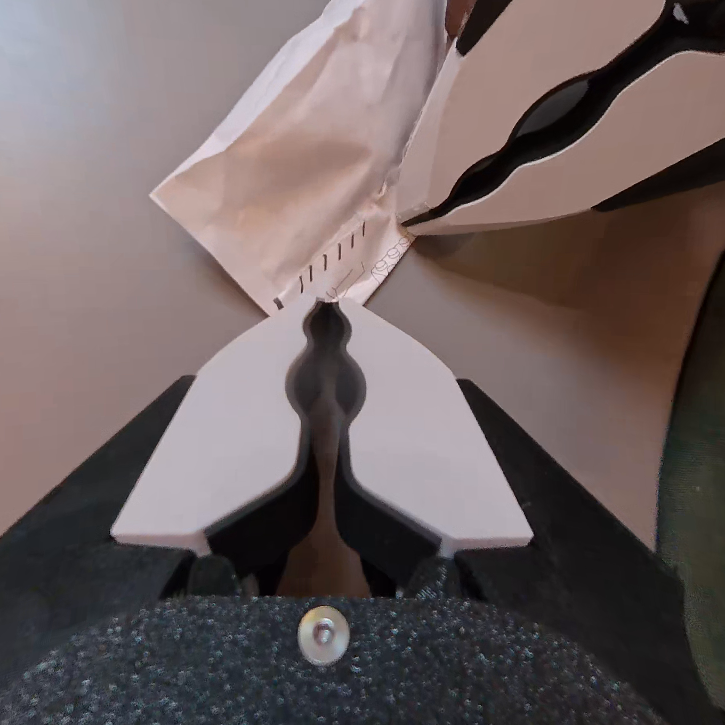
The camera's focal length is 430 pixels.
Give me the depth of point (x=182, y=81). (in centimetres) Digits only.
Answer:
12.5
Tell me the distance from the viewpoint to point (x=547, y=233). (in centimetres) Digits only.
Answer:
18.1
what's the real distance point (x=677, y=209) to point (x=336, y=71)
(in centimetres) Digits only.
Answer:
18.4
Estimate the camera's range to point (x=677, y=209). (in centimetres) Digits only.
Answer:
21.1
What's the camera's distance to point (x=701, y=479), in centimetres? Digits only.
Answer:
19.9
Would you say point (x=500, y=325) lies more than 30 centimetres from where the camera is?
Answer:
no
